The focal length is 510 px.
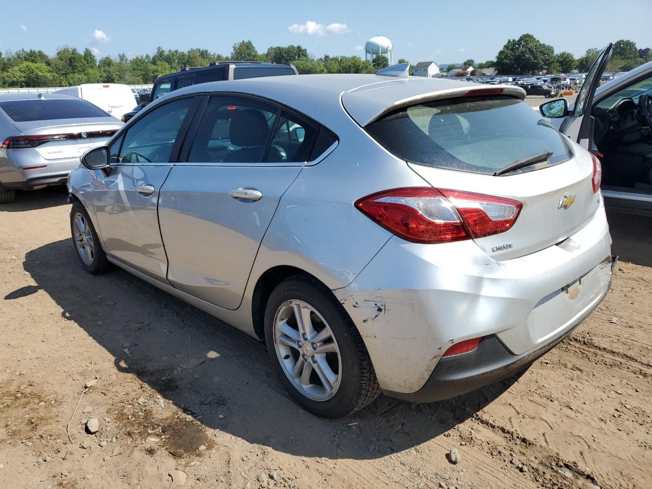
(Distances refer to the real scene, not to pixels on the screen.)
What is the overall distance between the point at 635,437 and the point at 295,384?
169cm

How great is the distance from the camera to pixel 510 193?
87.5 inches

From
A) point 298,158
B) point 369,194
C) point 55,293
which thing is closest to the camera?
point 369,194

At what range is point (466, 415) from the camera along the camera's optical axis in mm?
2699

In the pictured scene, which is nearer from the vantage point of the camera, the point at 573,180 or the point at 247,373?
the point at 573,180

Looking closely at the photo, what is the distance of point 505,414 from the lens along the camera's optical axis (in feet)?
8.78

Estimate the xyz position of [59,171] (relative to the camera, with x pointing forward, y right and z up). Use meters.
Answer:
(7.57, -3.93, 1.08)

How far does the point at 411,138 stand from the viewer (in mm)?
2367

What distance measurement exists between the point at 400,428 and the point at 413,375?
1.85 ft

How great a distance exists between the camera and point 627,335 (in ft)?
11.1

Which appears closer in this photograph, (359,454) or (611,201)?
(359,454)

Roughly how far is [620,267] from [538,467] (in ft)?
9.52

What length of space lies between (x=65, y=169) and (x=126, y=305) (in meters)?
4.33

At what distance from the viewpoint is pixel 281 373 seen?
285cm

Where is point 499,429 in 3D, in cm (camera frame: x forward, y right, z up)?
(257, 87, -93)

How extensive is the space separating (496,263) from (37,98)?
8.76 metres

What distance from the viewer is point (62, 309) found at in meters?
4.22

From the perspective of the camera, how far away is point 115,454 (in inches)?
100

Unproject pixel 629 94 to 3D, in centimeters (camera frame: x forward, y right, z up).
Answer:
(580, 343, 169)

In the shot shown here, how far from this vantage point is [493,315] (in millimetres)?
2131

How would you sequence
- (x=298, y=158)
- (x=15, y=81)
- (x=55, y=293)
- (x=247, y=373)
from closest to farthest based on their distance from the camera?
(x=298, y=158) → (x=247, y=373) → (x=55, y=293) → (x=15, y=81)

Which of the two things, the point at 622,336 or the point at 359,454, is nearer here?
the point at 359,454

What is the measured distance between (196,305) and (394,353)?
170cm
